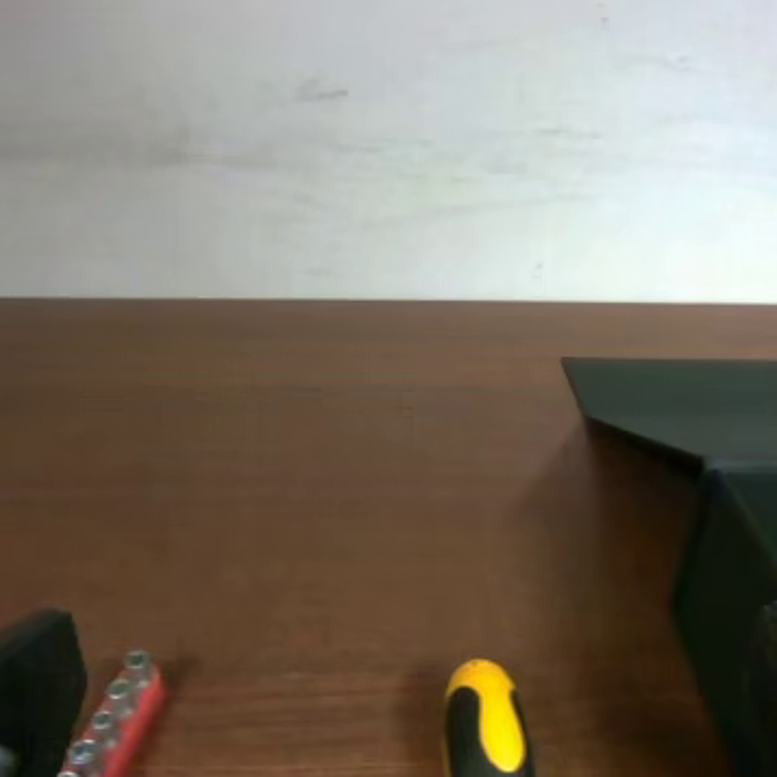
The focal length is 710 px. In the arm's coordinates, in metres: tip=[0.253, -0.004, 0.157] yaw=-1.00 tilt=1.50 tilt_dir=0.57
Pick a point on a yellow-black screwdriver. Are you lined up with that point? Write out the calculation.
Yellow-black screwdriver: pixel (488, 751)
Spot straight below the gripper: below the picture
Error right in the picture ≈ 0.028 m
Error up in the picture ≈ 0.077 m
Picture right, in the arm's axes = (cos(yaw), sin(yaw)) = (cos(-1.00), sin(-1.00)) = (0.540, -0.841)
Picture up, in the arm's axes = (-sin(yaw), cos(yaw)) = (0.841, 0.540)
Move = error right · picture right + error up · picture up = 0.028 · (0.540, -0.841) + 0.077 · (0.841, 0.540) = (0.080, 0.018) m
Target = tip + move = (0.253, -0.004) + (0.080, 0.018) = (0.333, 0.014) m
Distance to move = √(0.080² + 0.018²) = 0.082 m
Lined up (within 0.02 m)? 0.082 ≥ 0.02, so no
